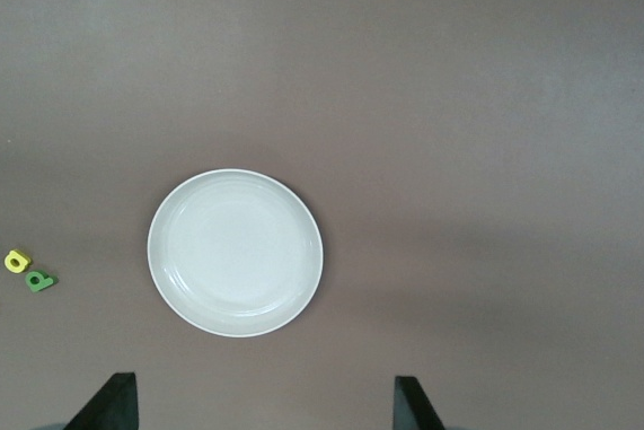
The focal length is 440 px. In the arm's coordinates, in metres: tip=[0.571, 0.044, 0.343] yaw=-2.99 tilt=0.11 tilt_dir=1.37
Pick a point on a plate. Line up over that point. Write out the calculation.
Plate: at (234, 240)
Where the gripper would land: (296, 214)
Gap right in the image ≈ -0.074 m
Gap up in the image ≈ -0.033 m
Image right, in the arm's axes = (cos(yaw), sin(yaw)) = (cos(-2.99), sin(-2.99)) = (-0.989, -0.151)
Image up, in the arm's axes = (-sin(yaw), cos(yaw)) = (0.151, -0.989)
Move = gap right × image right + gap up × image up = -0.074 × (-0.989, -0.151) + (-0.033) × (0.151, -0.989) = (0.068, 0.044) m
Goal = tip + move = (0.571, 0.044) + (0.068, 0.044) = (0.639, 0.088) m
Length of the move = √(0.068² + 0.044²) = 0.081 m
Lined up before the move (within 0.02 m)? 0.081 ≥ 0.02, so no
